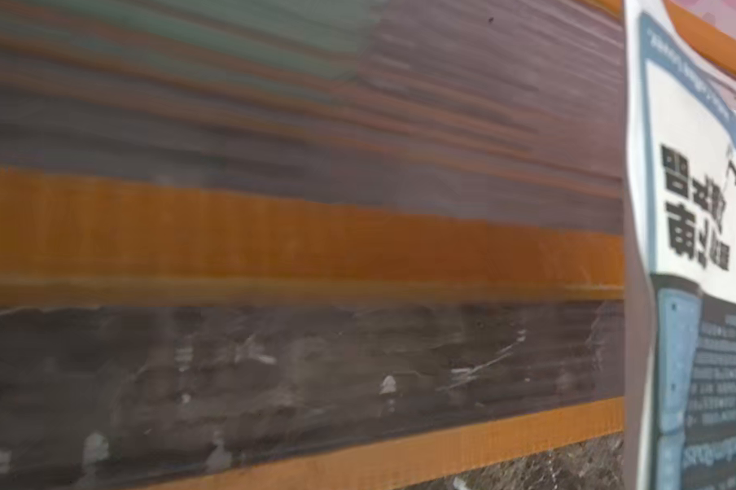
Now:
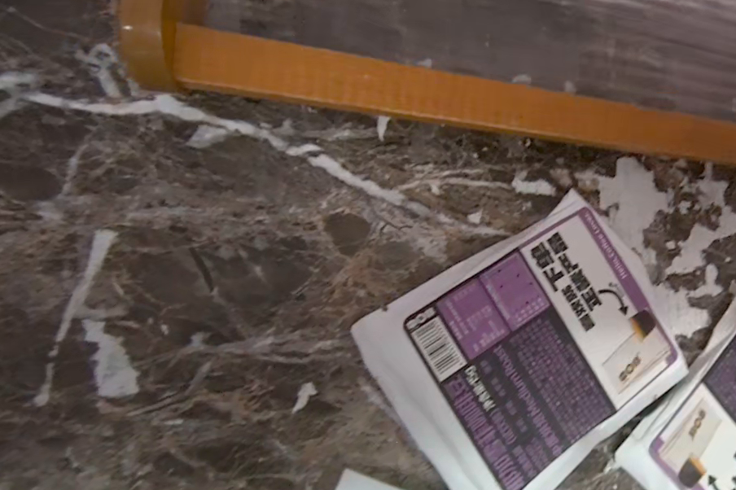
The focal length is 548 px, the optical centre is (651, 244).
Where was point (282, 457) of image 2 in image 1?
out of view
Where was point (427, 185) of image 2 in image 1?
out of view
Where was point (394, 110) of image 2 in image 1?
out of view
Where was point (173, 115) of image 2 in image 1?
out of view
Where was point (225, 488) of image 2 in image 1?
out of view
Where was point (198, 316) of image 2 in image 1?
out of view
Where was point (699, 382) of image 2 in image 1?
out of view
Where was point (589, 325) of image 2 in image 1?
out of view
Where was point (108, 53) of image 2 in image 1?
out of view
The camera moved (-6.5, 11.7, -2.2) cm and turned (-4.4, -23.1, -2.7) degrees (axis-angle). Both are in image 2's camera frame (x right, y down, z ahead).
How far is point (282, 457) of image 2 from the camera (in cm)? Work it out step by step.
Same point in image 1: out of view, so can't triangulate
Depth ~ 19.6 cm
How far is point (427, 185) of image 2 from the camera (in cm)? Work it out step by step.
Same point in image 1: out of view, so can't triangulate
Depth ~ 24.0 cm
